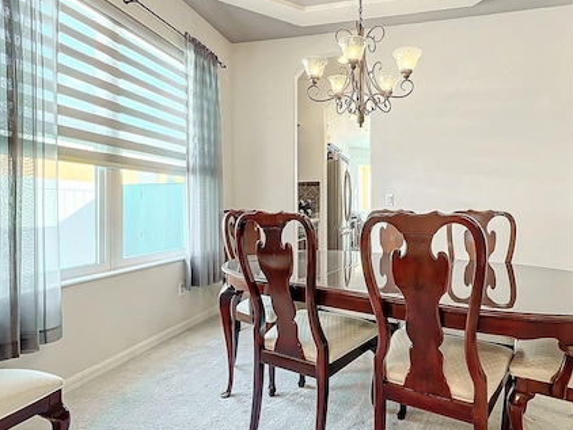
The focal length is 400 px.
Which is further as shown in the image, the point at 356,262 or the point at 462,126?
the point at 462,126

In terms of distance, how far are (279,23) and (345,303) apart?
3.20 m

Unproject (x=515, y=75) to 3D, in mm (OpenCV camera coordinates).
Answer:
(2134, -1304, 3454)

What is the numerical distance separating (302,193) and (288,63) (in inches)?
77.0

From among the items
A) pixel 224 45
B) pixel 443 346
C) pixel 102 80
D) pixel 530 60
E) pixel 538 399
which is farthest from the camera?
pixel 224 45

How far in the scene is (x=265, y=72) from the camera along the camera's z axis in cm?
443

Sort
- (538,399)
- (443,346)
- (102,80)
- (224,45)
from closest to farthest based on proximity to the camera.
(443,346)
(538,399)
(102,80)
(224,45)

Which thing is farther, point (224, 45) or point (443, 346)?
point (224, 45)

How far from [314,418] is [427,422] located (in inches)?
22.7

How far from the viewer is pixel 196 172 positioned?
11.9 feet

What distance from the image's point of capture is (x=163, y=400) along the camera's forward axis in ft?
7.77

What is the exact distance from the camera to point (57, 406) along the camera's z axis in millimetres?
1614

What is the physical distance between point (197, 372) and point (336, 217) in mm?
4305

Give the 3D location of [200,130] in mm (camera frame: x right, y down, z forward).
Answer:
(-737, -749, 3660)

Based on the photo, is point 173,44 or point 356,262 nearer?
point 356,262

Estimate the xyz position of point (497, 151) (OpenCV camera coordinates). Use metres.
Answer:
(2.00, -0.60, 3.53)

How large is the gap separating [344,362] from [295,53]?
3.44 m

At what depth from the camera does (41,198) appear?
89.0 inches

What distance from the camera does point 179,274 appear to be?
3.61m

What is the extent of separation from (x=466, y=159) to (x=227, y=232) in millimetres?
2562

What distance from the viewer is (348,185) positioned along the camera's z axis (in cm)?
747

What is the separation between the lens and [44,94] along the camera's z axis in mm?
2239

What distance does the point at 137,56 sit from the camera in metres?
3.15
